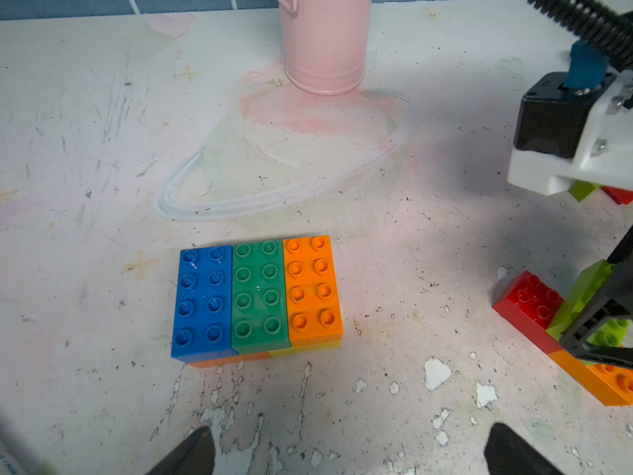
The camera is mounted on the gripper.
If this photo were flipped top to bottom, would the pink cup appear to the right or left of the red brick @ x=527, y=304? Left.
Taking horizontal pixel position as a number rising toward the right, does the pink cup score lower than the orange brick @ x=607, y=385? Yes.
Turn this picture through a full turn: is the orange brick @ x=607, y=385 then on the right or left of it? Right.
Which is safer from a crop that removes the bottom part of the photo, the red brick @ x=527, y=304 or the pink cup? The pink cup.
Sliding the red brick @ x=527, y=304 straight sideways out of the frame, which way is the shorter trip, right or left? Right.
